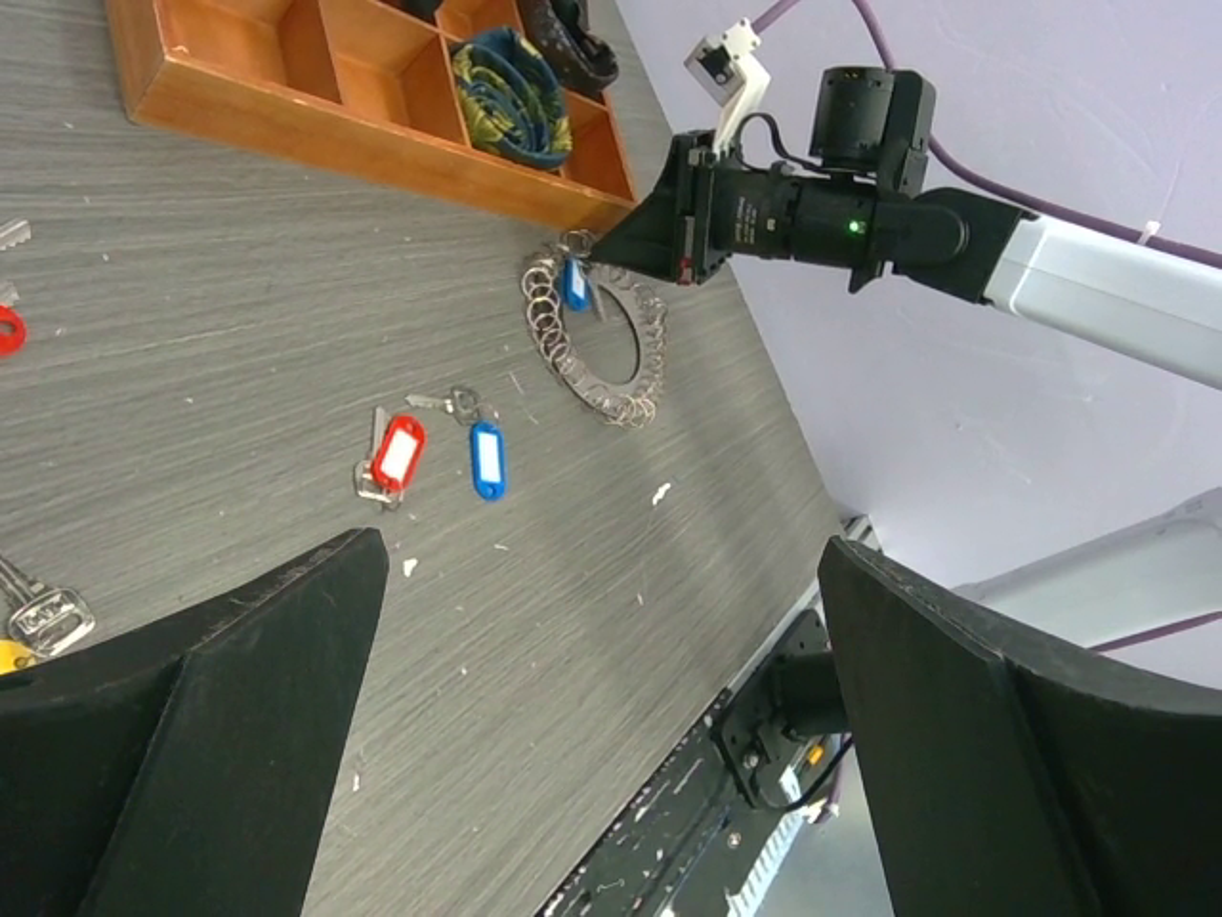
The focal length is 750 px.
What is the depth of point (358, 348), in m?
0.410
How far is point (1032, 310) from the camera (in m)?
0.426
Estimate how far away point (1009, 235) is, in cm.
42.4
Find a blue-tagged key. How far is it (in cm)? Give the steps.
Location: (489, 467)
Opposite edges: (486, 420), (492, 500)
Span in pixels = sqrt((492 - 486)**2 + (500 - 420)**2) = 80 px
Physical span ~ 4.9 cm
Depth = focal length * physical span / span in pixels = 750 * 4.9 / 80 = 45.9 cm
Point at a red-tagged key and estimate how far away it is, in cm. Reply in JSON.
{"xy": [396, 459], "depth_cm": 40.1}
